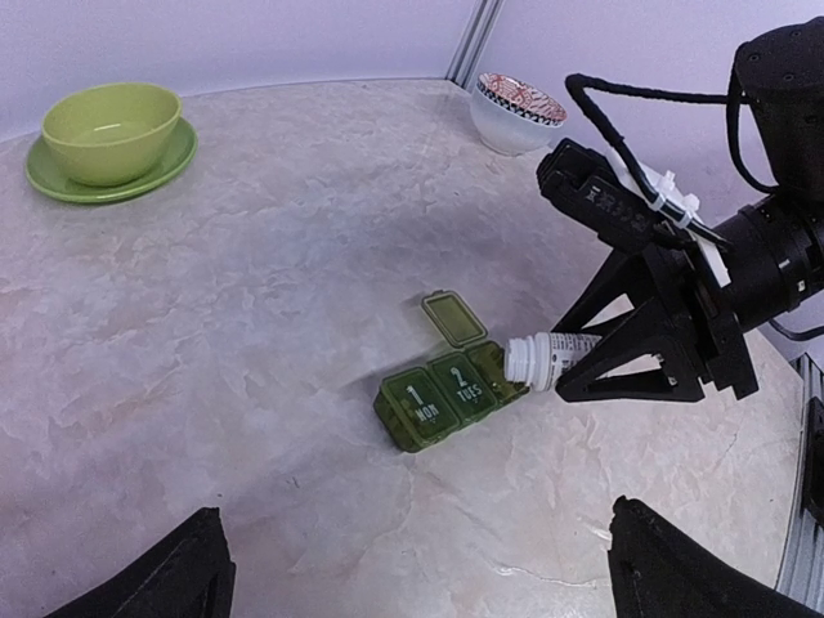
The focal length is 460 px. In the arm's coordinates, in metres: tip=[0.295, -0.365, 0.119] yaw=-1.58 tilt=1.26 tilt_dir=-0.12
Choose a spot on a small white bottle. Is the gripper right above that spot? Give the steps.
Small white bottle: at (538, 359)
Going straight down, the gripper lands at: (337, 598)
Gap right in the picture ≈ 0.091 m
Gap up in the picture ≈ 0.119 m
Picture right, in the arm's axes = (cos(yaw), sin(yaw)) = (cos(-1.58), sin(-1.58)) = (-0.009, -1.000)
Picture up, in the arm's axes = (-sin(yaw), cos(yaw)) = (1.000, -0.009)
Move = gap right * picture right + gap up * picture up = 0.091 * (-0.009, -1.000) + 0.119 * (1.000, -0.009) = (0.118, -0.092) m
New position = tip + move = (0.295, -0.365) + (0.118, -0.092) = (0.413, -0.457) m
Distance to move = sqrt(0.118^2 + (-0.092)^2) = 0.150 m
Lined up (within 0.02 m)? 0.150 >= 0.02, so no
